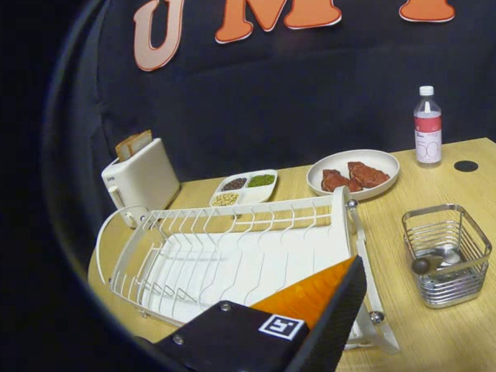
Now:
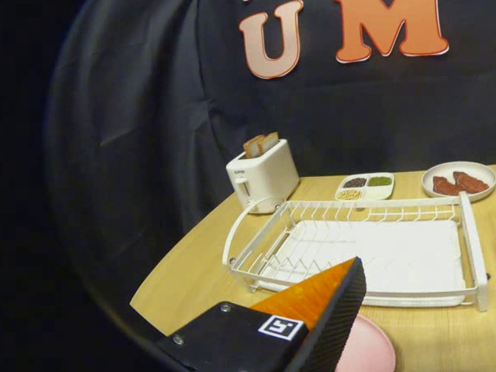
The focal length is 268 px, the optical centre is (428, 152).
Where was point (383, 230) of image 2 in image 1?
[251, 243]
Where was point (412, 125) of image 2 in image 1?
[298, 111]
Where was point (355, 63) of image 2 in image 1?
[235, 42]
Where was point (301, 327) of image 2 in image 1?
on the gripper
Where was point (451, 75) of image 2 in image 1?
[344, 49]
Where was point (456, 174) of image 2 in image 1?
[351, 166]
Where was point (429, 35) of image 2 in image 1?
[319, 5]
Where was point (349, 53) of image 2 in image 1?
[229, 32]
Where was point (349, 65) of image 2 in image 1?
[228, 46]
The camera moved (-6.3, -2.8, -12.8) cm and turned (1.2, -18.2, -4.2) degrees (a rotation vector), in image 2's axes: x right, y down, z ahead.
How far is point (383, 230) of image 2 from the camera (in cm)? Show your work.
In image 1: (251, 243)
Lens distortion: too large to triangulate
Estimated depth ≈ 51.1 cm
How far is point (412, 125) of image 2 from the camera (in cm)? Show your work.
In image 1: (298, 111)
Lens distortion: too large to triangulate
Estimated depth ≈ 82.8 cm
